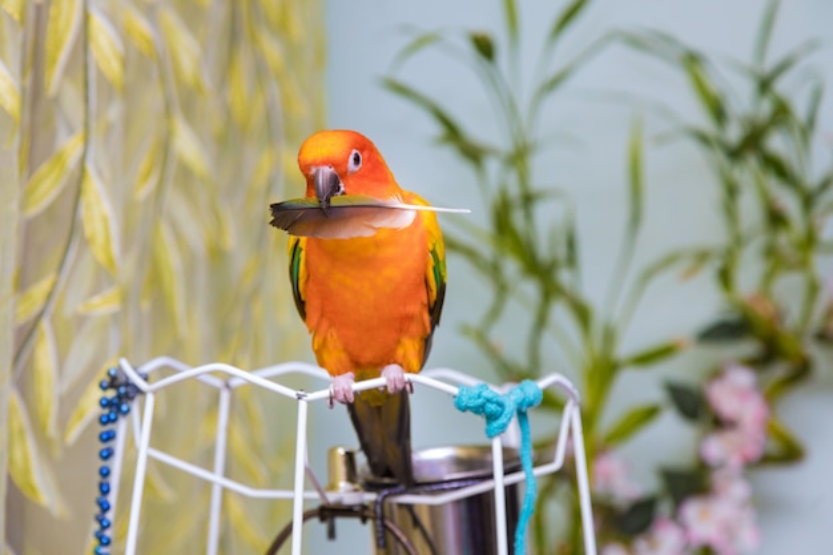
est. distance the sun conure parrot located at (x=363, y=285) to the blurred green leaf located at (x=635, y=177) - 51.5 cm
depth reading for pixel (x=253, y=107) - 105.9 cm
the sun conure parrot located at (x=363, y=285) depth - 66.4 cm
front-most of pixel (x=0, y=164), the blurred green leaf located at (x=635, y=177) - Pixel (x=0, y=164)
pixel (x=530, y=213) depth (from camera) - 116.1 cm
